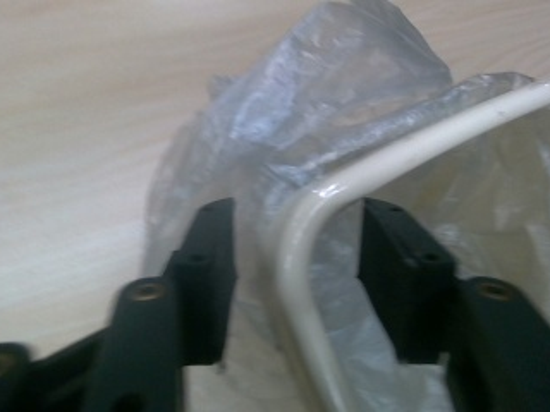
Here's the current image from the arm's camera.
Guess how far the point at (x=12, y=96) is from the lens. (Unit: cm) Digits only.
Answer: 24.0
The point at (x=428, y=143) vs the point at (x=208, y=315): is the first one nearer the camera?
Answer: no
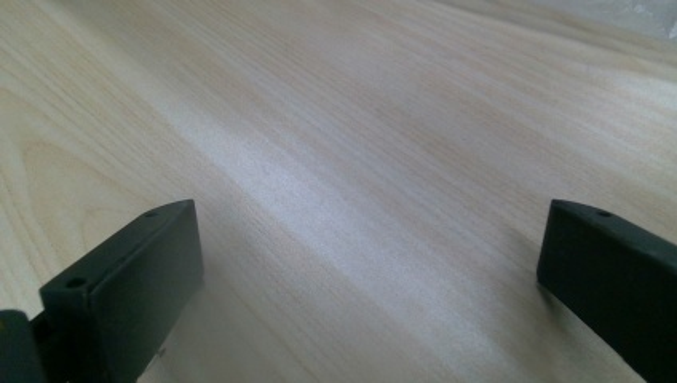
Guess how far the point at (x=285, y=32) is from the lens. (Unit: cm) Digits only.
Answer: 14.1
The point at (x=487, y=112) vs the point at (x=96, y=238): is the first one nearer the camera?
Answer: no
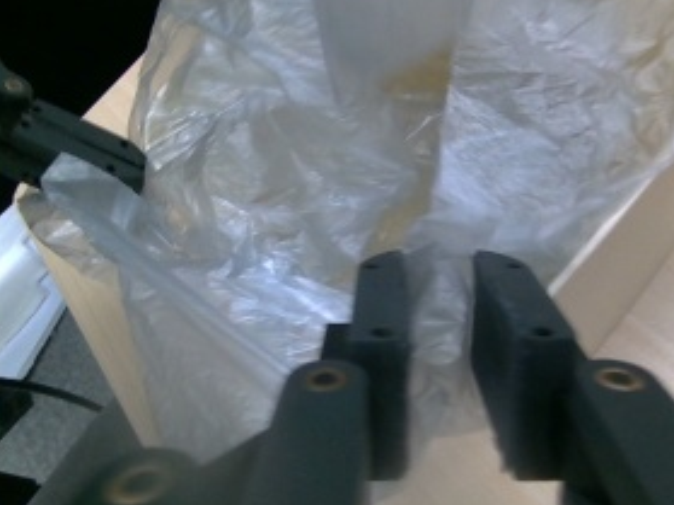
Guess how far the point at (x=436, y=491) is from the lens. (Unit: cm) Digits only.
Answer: 23.5
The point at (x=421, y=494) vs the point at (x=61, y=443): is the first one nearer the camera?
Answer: yes
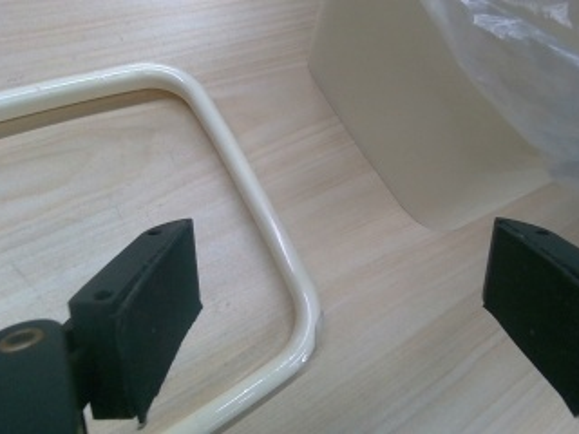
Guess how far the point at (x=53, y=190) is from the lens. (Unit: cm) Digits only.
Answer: 17.2
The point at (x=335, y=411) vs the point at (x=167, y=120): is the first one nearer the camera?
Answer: yes
